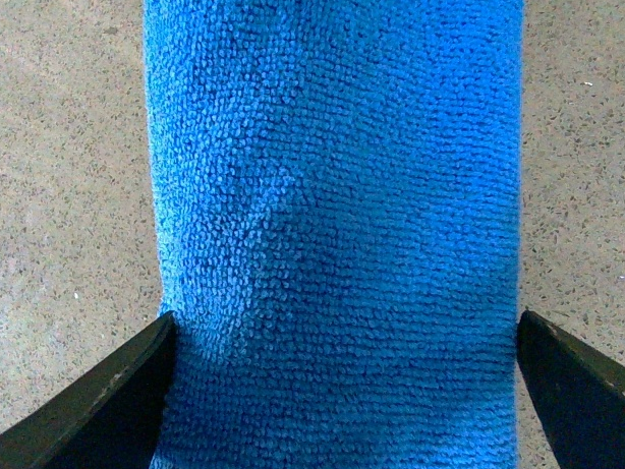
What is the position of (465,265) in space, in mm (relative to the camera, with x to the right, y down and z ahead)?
(35, 7, 94)

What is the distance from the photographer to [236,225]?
8.1cm

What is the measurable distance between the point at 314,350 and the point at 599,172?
8.72 inches

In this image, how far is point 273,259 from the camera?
0.261 ft

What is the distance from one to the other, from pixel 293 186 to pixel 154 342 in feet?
0.136

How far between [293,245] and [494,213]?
5.1 cm

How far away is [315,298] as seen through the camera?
82mm

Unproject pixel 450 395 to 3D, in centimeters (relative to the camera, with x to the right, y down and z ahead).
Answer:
(3.1, 3.6, 9.0)

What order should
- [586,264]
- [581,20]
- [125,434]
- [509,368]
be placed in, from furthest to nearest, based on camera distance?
[581,20]
[586,264]
[509,368]
[125,434]

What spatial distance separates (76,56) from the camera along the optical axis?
0.325 metres

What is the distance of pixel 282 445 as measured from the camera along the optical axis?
0.079m

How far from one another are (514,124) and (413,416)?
7.5 centimetres

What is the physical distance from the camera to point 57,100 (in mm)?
321

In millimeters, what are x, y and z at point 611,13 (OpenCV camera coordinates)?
(175, -129, 240)

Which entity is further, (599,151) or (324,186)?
(599,151)

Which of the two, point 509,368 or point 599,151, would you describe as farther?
point 599,151

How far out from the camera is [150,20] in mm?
94

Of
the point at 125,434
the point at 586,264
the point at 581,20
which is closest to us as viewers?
the point at 125,434

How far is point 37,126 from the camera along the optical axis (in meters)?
0.321

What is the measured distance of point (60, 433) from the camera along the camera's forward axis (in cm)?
6.0

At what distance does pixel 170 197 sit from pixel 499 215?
0.076 meters

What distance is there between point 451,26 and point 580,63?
19.1 centimetres

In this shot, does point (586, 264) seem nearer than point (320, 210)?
No
